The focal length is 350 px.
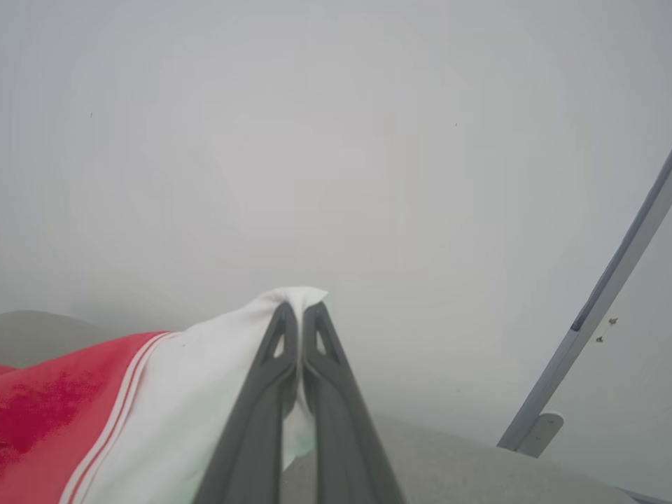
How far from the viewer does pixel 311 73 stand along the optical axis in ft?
1.444

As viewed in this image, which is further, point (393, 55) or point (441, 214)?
point (441, 214)

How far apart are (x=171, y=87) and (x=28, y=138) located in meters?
0.309

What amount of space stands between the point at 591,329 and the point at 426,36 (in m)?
0.487

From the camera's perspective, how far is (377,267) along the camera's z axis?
0.559 meters

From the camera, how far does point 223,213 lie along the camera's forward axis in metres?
0.558

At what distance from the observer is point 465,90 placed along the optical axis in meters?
0.422

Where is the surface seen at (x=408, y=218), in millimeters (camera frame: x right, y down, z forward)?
(101, -48, 510)

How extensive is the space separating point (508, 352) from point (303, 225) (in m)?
0.390

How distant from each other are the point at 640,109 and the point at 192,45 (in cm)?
53.7

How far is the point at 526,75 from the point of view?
406 mm

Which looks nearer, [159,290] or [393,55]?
[393,55]

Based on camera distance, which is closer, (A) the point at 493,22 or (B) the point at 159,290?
(A) the point at 493,22

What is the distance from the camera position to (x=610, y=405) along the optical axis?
0.634 meters

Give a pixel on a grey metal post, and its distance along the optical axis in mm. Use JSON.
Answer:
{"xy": [637, 238], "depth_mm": 482}

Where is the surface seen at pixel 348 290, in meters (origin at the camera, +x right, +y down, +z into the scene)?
(0.020, 0.064, 0.590)

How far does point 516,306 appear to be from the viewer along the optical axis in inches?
21.75

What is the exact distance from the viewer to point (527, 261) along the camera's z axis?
1.681ft
